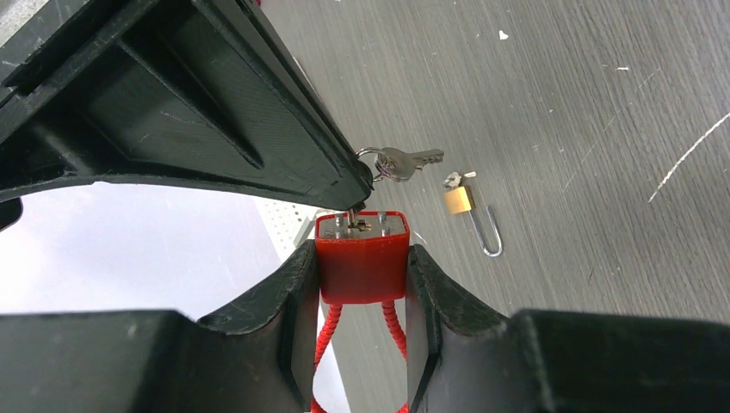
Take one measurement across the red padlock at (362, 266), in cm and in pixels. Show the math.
Actual size ~ 3.3 cm
Endpoints: (361, 213), (364, 303)
Size in the image = sqrt((364 - 361)**2 + (303 - 213)**2) = 90 px
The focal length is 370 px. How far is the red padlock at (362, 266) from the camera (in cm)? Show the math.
Distance from the camera = focal length * actual size / size in the image = 370 * 3.3 / 90 = 13.6 cm
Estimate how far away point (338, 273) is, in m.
0.130
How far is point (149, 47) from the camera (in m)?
0.093
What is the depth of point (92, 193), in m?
0.590
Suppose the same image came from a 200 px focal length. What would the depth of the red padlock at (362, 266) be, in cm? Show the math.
Distance from the camera = focal length * actual size / size in the image = 200 * 3.3 / 90 = 7.3 cm
